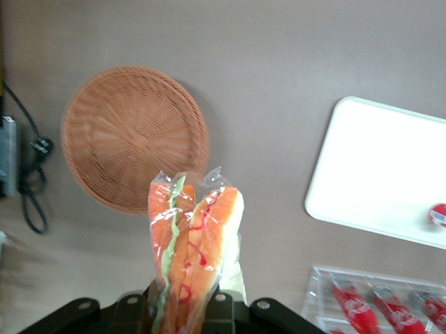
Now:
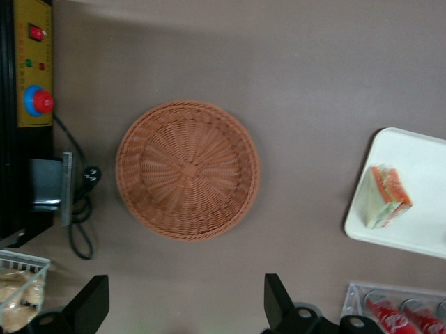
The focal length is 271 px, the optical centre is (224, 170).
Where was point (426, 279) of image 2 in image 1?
[397, 264]
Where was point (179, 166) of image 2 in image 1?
[129, 137]
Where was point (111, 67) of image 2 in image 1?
[60, 35]
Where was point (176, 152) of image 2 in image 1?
[126, 123]
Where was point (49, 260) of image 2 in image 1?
[4, 234]
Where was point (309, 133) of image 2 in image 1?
[265, 104]
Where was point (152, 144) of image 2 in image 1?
[101, 113]
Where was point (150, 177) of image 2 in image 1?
[99, 148]
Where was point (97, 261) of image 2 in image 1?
[51, 236]
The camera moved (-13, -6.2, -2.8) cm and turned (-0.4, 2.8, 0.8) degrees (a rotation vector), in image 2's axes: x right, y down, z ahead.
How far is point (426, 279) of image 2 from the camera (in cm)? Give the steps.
Match in image 1: (397, 264)
Lens distortion: small
Without the rotation = (397, 264) rotated by (0.4, -2.8, -0.8) degrees = (380, 257)
Disparity in x = 380 - 426 = -46 px
Pixels from centre = 380 - 224 = 156 px
Depth = (focal length · move right - pixels from centre · move ahead) / disparity = (271 · (-13) - 156 · (-2.8)) / (-46) = (-3523 - (-436.8)) / (-46) = -3086.2 / (-46) = 67.1 cm
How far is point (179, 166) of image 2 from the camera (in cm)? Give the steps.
Match in image 1: (129, 137)
Lens distortion: small
Without the rotation = (129, 137) rotated by (0.4, -2.8, -0.8) degrees = (113, 136)
Disparity in x = 113 - 179 = -66 px
Pixels from centre = 113 - 224 = -111 px
Depth = (focal length · move right - pixels from centre · move ahead) / disparity = (271 · (-13) - (-111) · (-2.8)) / (-66) = (-3523 - 310.8) / (-66) = -3833.8 / (-66) = 58.1 cm
